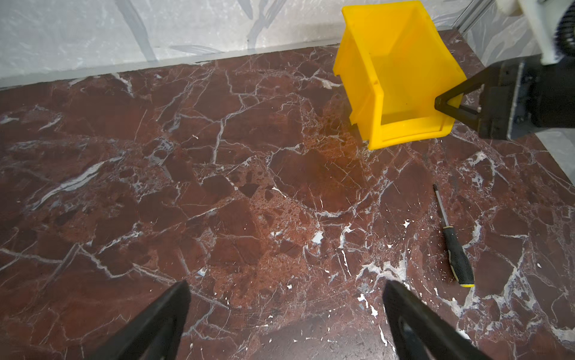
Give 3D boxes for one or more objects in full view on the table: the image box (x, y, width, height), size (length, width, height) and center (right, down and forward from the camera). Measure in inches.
1. black screwdriver: [433, 184, 42, 103]; [5.9, 1.1, 1.0]; [10.3, 3.3, 13.1] in

